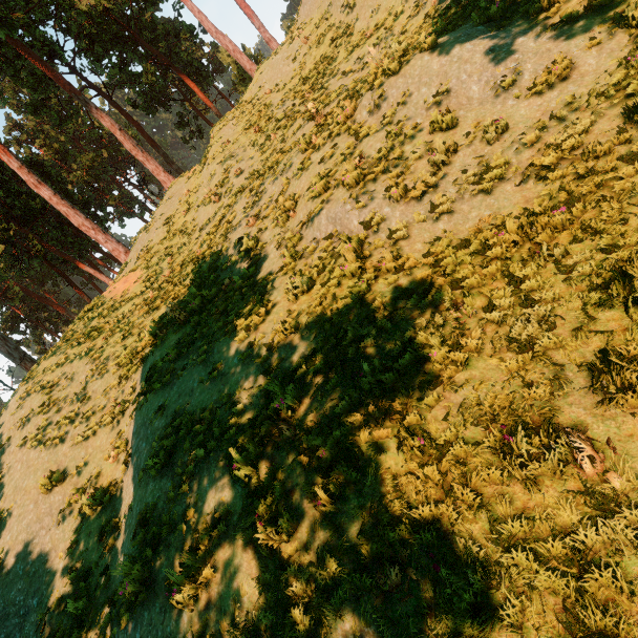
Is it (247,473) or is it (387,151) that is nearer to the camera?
(247,473)

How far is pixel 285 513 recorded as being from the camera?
4.85 metres

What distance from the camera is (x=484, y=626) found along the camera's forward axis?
119 inches

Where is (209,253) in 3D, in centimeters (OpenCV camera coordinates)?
(-470, -281, 1436)

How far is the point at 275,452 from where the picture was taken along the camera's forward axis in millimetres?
5591

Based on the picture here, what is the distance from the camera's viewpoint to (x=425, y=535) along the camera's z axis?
3661 mm

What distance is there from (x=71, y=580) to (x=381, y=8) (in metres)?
23.9

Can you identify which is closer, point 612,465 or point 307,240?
point 612,465

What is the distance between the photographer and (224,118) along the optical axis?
70.8 ft

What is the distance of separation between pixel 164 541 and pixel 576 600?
6046mm

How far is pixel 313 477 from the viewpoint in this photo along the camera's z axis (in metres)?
4.97

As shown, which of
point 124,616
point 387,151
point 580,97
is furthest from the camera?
point 387,151

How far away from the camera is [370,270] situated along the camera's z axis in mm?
6959

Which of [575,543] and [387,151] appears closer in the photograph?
[575,543]

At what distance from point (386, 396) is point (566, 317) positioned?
2.60 m

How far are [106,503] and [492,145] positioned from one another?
1258 cm

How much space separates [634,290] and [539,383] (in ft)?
5.10

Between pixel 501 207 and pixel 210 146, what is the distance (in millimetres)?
19360

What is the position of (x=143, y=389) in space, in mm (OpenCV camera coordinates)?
(-5229, 2106, 9937)

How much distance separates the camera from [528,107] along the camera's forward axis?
6.84 metres

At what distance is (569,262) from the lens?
4806 mm

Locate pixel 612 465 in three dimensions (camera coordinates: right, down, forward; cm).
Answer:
(282, 141, 323)

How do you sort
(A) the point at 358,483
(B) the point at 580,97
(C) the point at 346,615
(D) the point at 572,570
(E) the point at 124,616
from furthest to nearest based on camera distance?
1. (B) the point at 580,97
2. (E) the point at 124,616
3. (A) the point at 358,483
4. (C) the point at 346,615
5. (D) the point at 572,570
